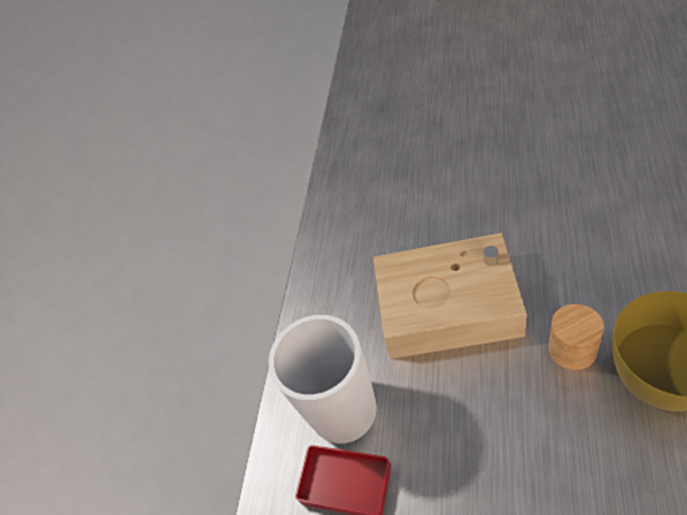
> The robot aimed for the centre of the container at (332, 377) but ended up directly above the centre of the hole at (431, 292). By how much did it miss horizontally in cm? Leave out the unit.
16
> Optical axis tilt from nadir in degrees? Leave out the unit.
38
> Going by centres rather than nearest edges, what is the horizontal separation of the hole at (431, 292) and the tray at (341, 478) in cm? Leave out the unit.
22
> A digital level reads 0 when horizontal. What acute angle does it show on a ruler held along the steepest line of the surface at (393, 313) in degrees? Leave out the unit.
0
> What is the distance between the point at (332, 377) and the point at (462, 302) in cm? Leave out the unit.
17
